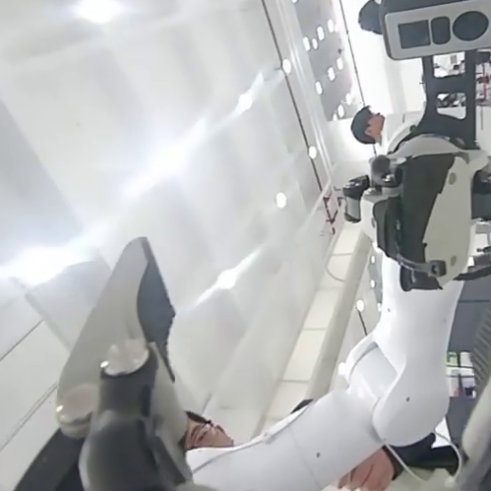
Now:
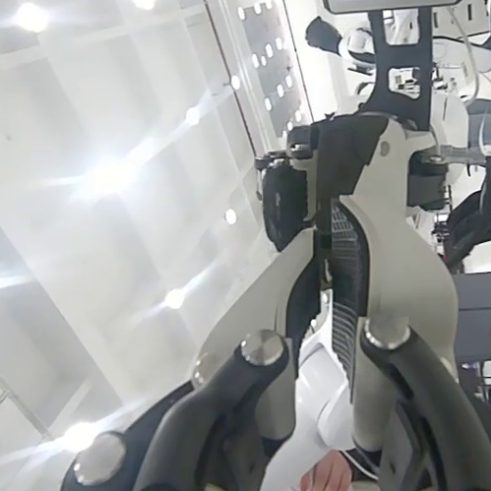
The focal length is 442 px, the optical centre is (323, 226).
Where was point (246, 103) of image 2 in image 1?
[297, 87]
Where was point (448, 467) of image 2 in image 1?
on the gripper
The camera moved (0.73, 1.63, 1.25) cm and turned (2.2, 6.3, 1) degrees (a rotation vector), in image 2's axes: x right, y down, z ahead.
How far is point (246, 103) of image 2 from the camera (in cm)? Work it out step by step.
Same point in image 1: (297, 87)
Lens distortion: small
With the camera's turn undone = (297, 87) rotated by (-2.2, -6.3, -1) degrees = (246, 105)
Disparity in y = 105 - 103 = 2 px, too small to triangulate
Depth by eye: about 643.1 cm
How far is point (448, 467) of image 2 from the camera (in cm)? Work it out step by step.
Same point in image 1: it moves with the camera, so can't triangulate
Depth by eye: about 6.5 cm
